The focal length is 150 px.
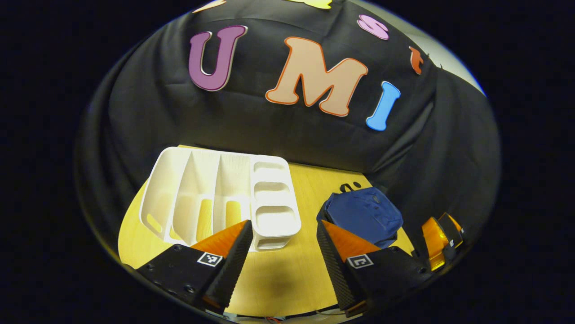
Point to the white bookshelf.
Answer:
(216, 198)

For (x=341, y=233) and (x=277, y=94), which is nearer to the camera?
(x=341, y=233)

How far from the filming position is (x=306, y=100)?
456mm

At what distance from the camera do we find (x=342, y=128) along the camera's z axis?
56.9 centimetres

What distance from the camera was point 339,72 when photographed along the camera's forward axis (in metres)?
0.37

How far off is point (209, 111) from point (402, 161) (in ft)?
3.76

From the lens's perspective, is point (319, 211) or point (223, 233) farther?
point (319, 211)

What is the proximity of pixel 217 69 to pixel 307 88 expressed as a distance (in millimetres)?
316

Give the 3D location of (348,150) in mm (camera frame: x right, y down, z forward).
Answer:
(301, -92, 670)

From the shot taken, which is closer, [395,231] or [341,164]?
[395,231]

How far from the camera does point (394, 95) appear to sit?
443mm

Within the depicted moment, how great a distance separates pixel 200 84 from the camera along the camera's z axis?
0.36 m

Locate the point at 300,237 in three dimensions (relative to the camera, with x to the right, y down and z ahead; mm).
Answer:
(38, 258, 410)

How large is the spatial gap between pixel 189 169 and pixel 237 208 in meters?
0.21

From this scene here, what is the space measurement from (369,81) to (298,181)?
592 millimetres

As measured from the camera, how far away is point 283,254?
344 mm

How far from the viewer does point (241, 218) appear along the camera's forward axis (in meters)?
0.40

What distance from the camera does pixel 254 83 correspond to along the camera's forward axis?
393 mm
